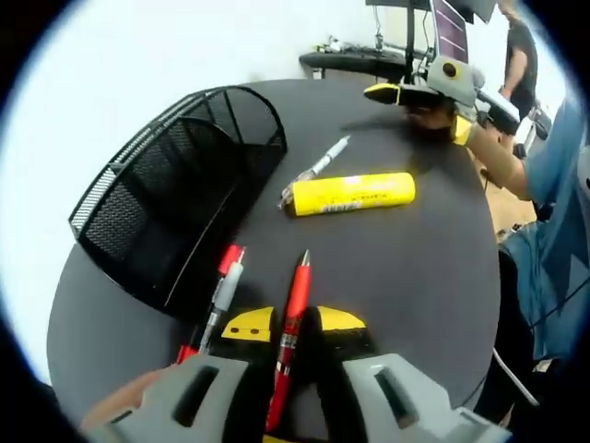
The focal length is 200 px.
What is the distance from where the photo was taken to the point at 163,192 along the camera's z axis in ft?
0.522

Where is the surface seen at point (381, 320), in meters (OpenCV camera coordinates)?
(0.059, 0.071, 0.118)

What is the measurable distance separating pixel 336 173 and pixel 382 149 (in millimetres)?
83

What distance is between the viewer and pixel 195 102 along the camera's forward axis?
16.5cm

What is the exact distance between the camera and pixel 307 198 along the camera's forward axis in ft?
0.531

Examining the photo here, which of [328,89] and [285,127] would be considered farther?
[328,89]

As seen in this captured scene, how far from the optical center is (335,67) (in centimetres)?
90.8

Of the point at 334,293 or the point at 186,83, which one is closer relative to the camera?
the point at 334,293

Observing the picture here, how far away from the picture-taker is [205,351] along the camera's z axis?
0.110 m

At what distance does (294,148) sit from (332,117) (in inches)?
4.18

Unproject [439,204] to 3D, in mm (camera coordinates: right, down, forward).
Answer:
(149, -19, 168)

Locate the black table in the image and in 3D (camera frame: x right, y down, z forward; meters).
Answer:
(424, 268), at (0.104, 0.038, 0.135)

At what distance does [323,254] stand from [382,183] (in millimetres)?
81

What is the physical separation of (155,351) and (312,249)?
0.579 feet

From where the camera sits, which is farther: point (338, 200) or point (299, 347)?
point (338, 200)

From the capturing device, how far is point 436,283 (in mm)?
125

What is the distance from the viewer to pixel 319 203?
0.532 ft

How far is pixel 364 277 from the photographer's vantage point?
13.9 centimetres
